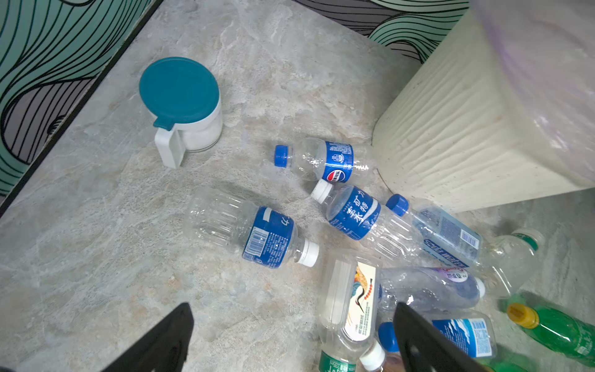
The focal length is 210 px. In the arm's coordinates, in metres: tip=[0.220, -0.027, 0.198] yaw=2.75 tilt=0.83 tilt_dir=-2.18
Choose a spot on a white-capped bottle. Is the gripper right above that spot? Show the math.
White-capped bottle: pixel (254, 235)
Spot straight below the gripper: (255, 285)
Offset right in the image ≈ -0.009 m
Offset up in the image ≈ 0.053 m
Image right, in the arm's axes = (cos(yaw), sin(yaw)) = (cos(2.75), sin(2.75)) = (-0.924, 0.382)
Image up, in the arm's axes = (-sin(yaw), cos(yaw)) = (-0.382, -0.924)
Move = offset right × image right + offset up × image up = -0.009 × (-0.924, 0.382) + 0.053 × (-0.382, -0.924) = (-0.012, -0.052) m
Goal = tip + move = (0.220, -0.027) + (-0.012, -0.052) = (0.208, -0.079) m
Length of the move = √((-0.012)² + (-0.052)²) = 0.053 m
Lined up (within 0.02 m)? 0.053 ≥ 0.02, so no
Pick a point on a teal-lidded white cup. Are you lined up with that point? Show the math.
Teal-lidded white cup: pixel (183, 106)
Spot straight below the gripper: (255, 285)
Offset right in the image ≈ -0.098 m
Offset up in the image ≈ 0.185 m
Image right, in the arm's axes = (cos(yaw), sin(yaw)) = (cos(2.75), sin(2.75)) = (-0.924, 0.382)
Image up, in the arm's axes = (-sin(yaw), cos(yaw)) = (-0.382, -0.924)
Move = offset right × image right + offset up × image up = -0.098 × (-0.924, 0.382) + 0.185 × (-0.382, -0.924) = (0.020, -0.208) m
Goal = tip + move = (0.220, -0.027) + (0.020, -0.208) = (0.240, -0.235) m
Length of the move = √(0.020² + (-0.208)²) = 0.209 m
Lined up (within 0.02 m)? 0.209 ≥ 0.02, so no
